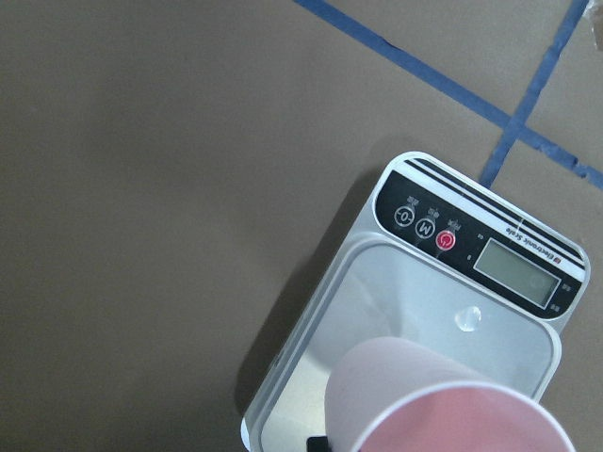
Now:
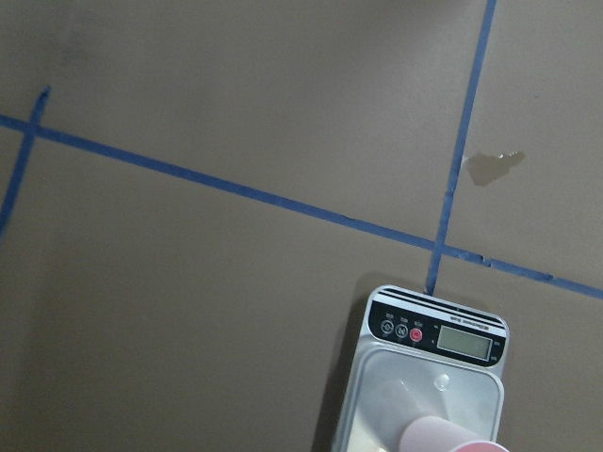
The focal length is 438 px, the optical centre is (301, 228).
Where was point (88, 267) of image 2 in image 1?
out of view
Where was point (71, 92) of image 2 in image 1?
out of view
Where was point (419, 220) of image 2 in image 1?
[496, 77]
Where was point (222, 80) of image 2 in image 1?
out of view
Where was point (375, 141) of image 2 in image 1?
out of view
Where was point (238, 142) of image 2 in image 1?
out of view
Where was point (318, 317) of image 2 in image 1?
[304, 180]
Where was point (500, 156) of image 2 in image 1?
out of view
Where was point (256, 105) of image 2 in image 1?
out of view
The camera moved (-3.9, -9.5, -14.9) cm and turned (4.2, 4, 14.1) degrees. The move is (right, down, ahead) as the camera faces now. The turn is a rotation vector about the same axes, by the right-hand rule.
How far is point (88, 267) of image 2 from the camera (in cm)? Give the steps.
Same point in image 1: out of view, so can't triangulate
Estimated depth ≈ 39.8 cm
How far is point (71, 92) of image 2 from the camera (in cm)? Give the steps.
Same point in image 1: out of view, so can't triangulate
Estimated depth ≈ 40.4 cm
